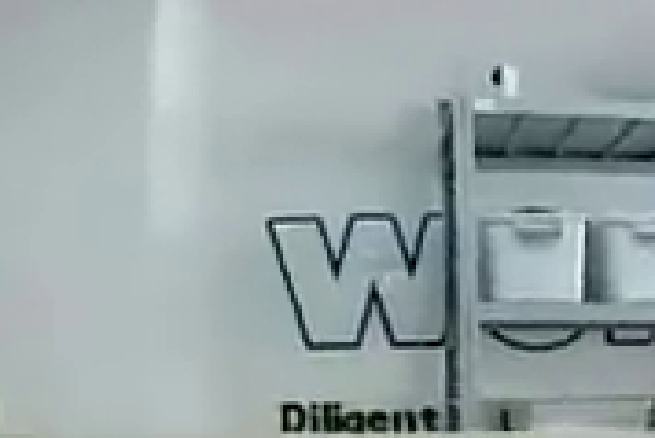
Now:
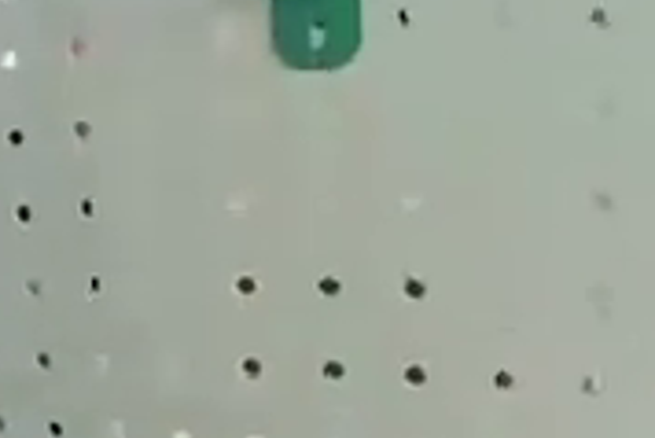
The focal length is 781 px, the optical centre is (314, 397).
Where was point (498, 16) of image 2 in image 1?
out of view
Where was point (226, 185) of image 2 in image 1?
out of view
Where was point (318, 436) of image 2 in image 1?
out of view
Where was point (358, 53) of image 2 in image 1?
out of view
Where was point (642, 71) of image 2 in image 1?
out of view
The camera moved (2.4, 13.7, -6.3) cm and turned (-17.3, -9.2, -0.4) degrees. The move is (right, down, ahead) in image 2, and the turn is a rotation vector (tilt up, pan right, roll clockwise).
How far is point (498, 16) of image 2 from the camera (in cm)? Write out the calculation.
In image 1: out of view, so can't triangulate
Depth by eye ≈ 18.3 cm
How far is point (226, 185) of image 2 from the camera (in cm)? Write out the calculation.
In image 1: out of view, so can't triangulate
Depth by eye ≈ 22.0 cm
